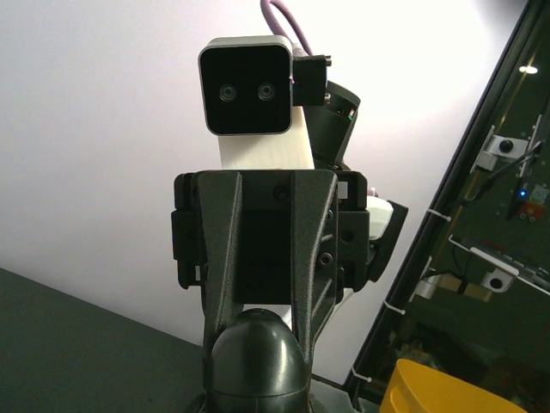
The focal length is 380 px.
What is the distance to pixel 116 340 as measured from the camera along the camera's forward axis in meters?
0.621

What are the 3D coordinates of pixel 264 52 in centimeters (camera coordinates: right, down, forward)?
(-0.5, -6.9, 16.9)

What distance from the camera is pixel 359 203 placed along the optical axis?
21.4 cm

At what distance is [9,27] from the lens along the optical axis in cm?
66.8

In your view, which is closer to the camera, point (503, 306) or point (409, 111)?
point (409, 111)

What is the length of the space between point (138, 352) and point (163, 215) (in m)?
0.249

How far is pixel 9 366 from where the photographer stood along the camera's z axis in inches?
18.57

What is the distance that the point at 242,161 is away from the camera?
0.176 metres

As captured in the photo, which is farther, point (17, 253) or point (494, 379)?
point (494, 379)

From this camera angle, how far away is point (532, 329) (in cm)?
255.3

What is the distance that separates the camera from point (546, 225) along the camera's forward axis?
96.96 inches

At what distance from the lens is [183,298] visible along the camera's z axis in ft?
2.394

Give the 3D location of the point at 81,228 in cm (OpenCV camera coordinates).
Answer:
(-37.8, 4.3, 70.7)

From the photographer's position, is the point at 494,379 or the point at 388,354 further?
the point at 494,379

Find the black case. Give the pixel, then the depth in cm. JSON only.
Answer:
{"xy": [259, 353], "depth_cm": 9.1}

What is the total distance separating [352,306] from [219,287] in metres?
0.697

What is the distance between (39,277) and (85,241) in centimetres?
12.0
